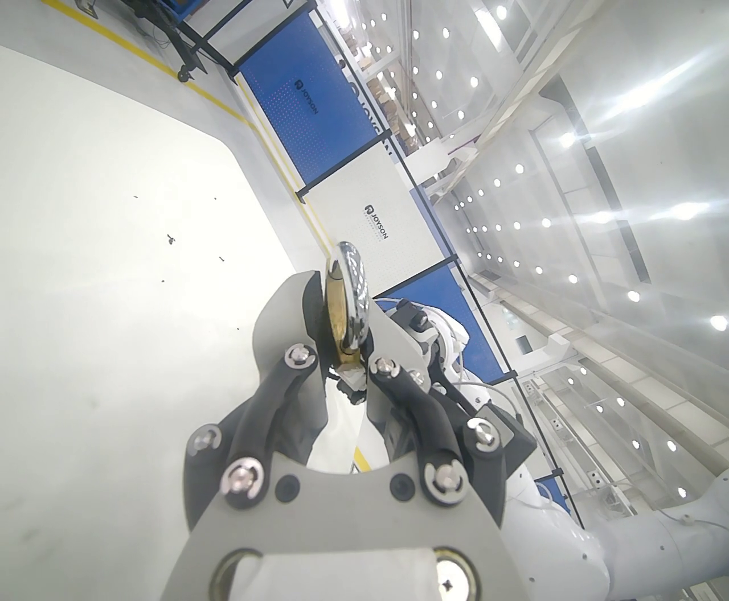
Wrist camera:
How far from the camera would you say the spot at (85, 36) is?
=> Estimated at 1.147 meters.
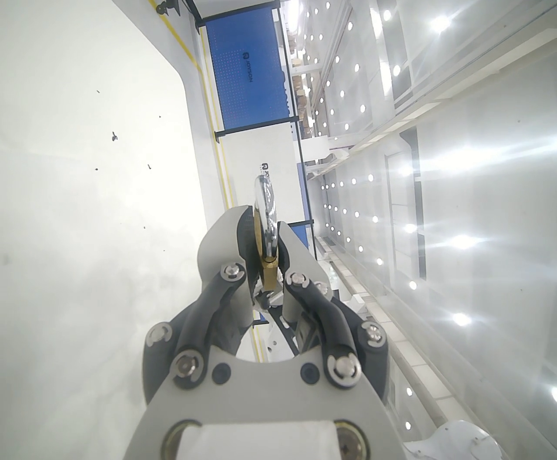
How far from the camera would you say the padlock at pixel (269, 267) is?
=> Estimated at 0.112 meters.
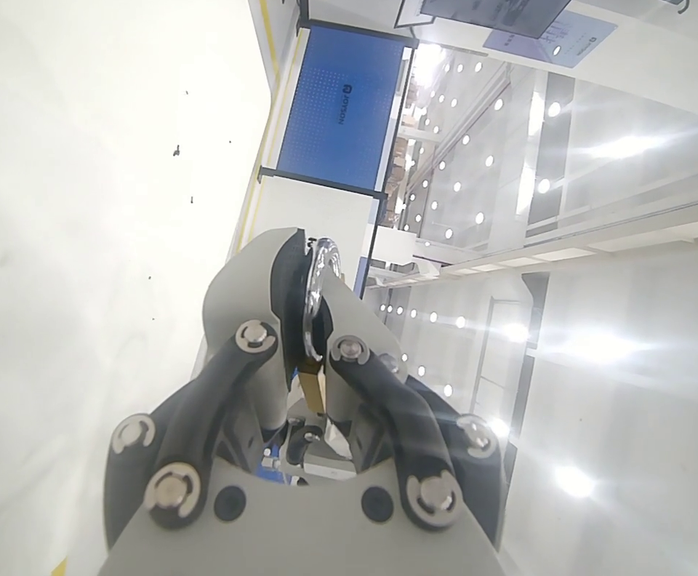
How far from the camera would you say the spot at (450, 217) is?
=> Estimated at 5.984 meters.
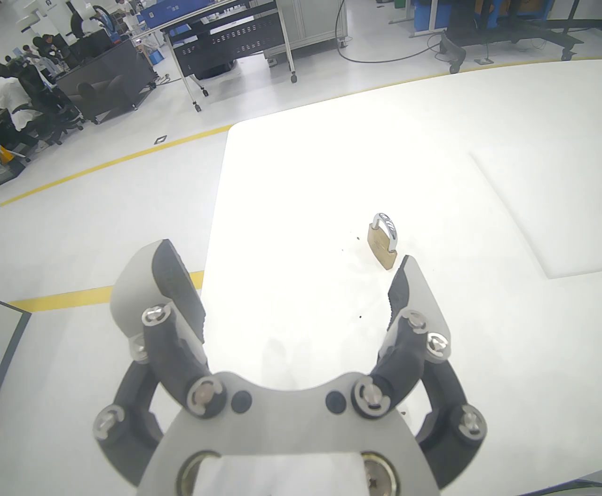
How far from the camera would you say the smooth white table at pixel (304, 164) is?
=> Estimated at 0.367 meters.
